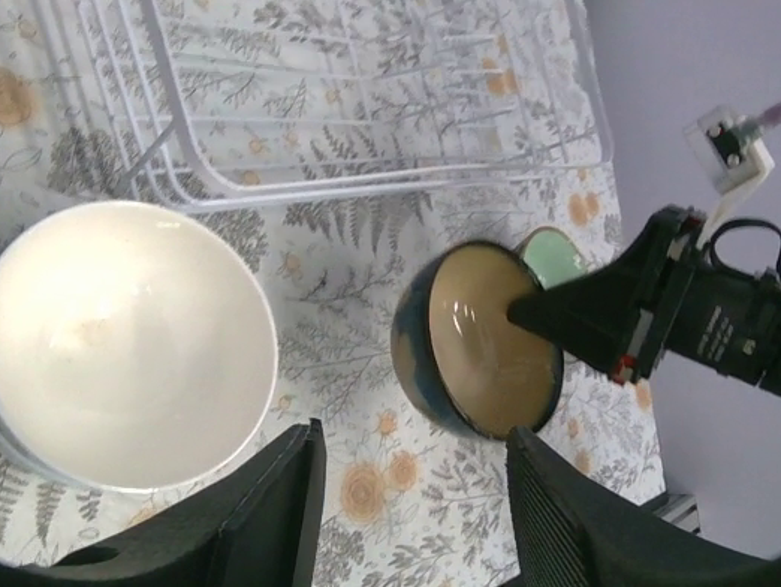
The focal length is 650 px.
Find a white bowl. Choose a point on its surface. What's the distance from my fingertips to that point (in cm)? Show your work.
Where the fingertips would meet: at (411, 429), depth ≈ 14.9 cm
White bowl: at (120, 382), depth ≈ 30.5 cm
Forward = object depth - fingertip depth = 30.5 - 14.9 = 15.6 cm
Right of the fingertips ≈ -14.0 cm
Down from the fingertips ≈ -0.2 cm
Straight-line distance = √(forward² + right² + down²) = √(15.6² + (-14.0)² + (-0.2)²) = 21.0 cm
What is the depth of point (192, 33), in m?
0.40
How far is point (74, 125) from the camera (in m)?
0.34
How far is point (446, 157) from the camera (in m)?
0.57
